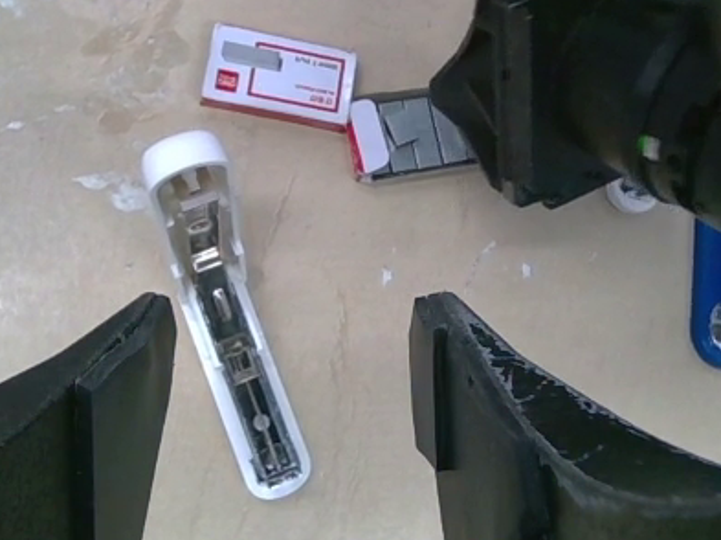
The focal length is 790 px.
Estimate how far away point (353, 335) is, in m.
0.367
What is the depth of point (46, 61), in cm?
36.0
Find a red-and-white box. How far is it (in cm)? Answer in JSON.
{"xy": [276, 78], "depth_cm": 36.5}
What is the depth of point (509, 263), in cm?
38.9
